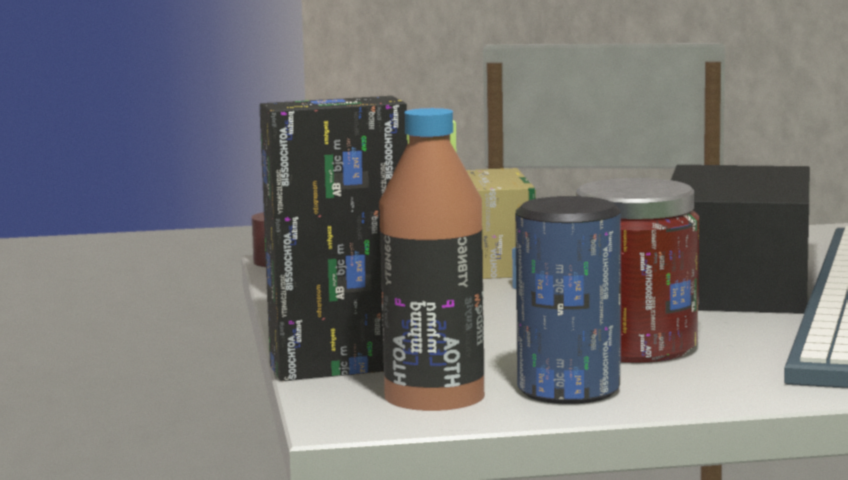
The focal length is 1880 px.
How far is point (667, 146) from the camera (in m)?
3.293
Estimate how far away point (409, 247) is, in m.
1.152
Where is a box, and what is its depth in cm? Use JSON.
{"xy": [751, 236], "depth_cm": 137.7}
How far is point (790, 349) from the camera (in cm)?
129.1
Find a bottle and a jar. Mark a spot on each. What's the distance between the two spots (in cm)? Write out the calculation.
Bottle: at (432, 273), depth ≈ 115.2 cm
Jar: at (655, 266), depth ≈ 124.6 cm
Offset in the image plane ≈ 14.8 cm
Depth offset = 124.6 - 115.2 = 9.4 cm
Distance = √(offset in the image plane² + depth offset²) = √(14.8² + 9.4²) = 17.5 cm
